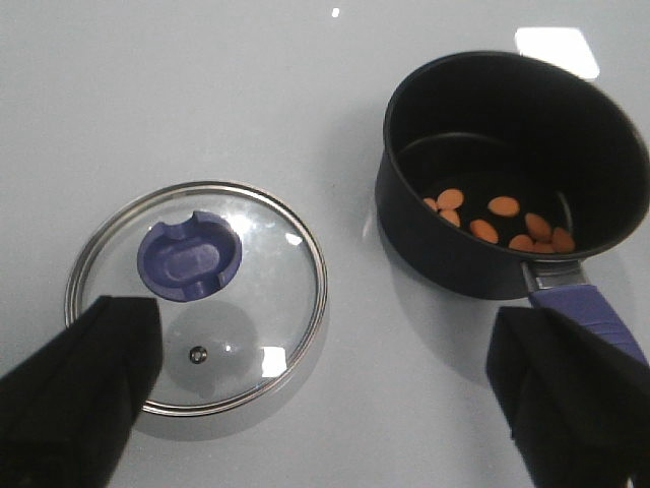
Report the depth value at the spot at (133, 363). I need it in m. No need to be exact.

0.09 m or so.

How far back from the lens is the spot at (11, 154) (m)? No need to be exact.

Approximately 0.39 m.

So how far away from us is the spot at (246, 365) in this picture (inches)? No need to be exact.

It's 13 in away.

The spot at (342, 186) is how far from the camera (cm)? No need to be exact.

Maybe 40 cm.

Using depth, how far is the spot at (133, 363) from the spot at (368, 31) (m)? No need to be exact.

The distance is about 0.46 m.

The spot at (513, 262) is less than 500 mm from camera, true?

yes

